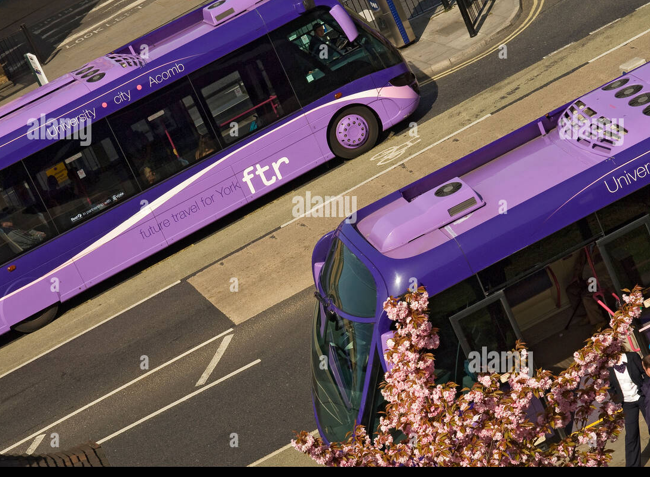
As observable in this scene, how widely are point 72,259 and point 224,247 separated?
2.72 meters

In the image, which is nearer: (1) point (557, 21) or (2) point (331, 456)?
(2) point (331, 456)

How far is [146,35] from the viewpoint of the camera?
1574 centimetres

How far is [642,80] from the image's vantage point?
8.86 meters

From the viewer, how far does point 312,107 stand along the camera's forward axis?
1539 centimetres

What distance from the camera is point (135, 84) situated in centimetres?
1461

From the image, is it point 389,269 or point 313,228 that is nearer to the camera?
point 389,269

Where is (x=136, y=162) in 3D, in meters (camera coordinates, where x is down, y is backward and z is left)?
(-1.36, -14.91, 3.38)

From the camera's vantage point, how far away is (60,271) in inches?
589

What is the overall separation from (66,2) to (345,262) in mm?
30639

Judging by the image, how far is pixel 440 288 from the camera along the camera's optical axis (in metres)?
7.53

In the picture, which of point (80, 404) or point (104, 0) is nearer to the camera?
point (80, 404)

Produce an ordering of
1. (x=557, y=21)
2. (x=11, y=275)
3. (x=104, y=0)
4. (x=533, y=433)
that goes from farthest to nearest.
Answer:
(x=104, y=0), (x=557, y=21), (x=11, y=275), (x=533, y=433)

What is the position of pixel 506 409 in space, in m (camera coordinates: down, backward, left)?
(1.30, -6.37, -1.39)

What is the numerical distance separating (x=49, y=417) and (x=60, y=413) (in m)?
0.17

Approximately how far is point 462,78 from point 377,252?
1080 cm

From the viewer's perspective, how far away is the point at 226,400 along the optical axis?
37.4 feet

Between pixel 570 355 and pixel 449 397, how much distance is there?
207cm

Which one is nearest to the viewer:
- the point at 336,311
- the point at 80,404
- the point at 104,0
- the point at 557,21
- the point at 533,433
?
the point at 533,433

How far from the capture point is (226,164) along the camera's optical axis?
49.8 feet

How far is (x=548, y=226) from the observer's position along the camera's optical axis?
7696mm

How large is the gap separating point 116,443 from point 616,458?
260 inches

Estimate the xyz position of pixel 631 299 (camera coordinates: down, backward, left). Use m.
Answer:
(0.49, -6.74, -2.48)
